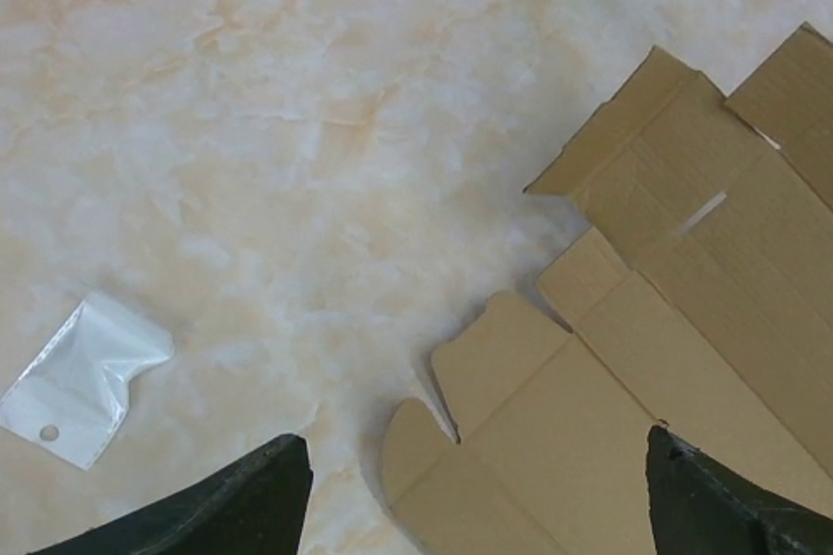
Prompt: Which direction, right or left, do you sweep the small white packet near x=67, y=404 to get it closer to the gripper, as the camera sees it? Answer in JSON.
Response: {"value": "right"}

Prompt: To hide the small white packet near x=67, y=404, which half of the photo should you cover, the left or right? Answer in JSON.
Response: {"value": "left"}

